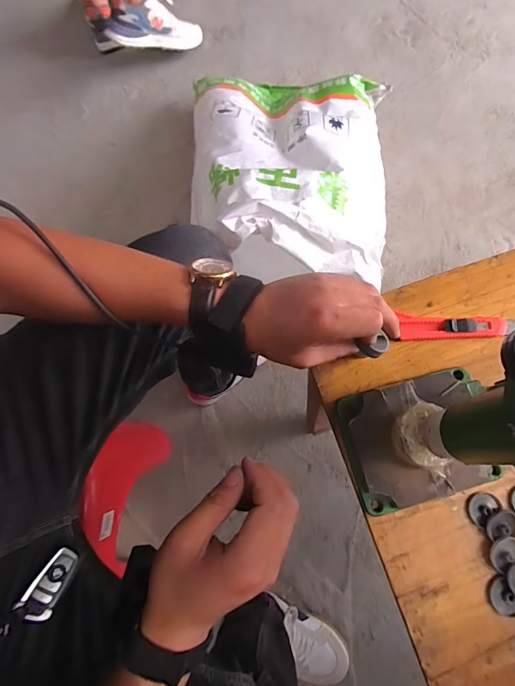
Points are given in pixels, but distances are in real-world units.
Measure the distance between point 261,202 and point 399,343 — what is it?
1.147ft

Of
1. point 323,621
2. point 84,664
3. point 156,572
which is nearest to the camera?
point 156,572

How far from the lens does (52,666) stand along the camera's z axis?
431mm

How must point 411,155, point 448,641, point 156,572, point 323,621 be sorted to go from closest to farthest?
1. point 156,572
2. point 448,641
3. point 323,621
4. point 411,155

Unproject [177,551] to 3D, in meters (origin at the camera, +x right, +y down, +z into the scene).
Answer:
(-0.056, 0.149, 0.296)

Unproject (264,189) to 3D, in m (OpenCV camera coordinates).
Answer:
(0.017, -0.280, 0.732)

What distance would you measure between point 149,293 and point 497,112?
124.8cm

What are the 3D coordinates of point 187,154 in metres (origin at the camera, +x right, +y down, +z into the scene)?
(-0.187, -0.525, 1.139)

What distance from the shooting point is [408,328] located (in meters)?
0.428

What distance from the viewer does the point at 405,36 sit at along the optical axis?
1203mm

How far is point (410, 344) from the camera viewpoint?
42.8cm

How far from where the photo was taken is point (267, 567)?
0.284 metres

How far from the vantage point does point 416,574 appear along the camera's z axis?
367 millimetres

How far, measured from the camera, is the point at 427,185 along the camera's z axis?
1060mm

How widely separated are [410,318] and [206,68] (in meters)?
1.139

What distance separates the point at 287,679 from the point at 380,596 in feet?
1.461

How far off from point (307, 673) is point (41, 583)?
56.9 centimetres

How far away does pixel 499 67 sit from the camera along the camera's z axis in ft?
3.733

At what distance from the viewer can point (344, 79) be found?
0.995m

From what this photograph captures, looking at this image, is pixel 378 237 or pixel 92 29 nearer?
pixel 378 237

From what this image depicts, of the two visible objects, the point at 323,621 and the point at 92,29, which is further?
the point at 92,29

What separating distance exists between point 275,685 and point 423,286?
17.97 inches

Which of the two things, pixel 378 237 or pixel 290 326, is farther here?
pixel 378 237
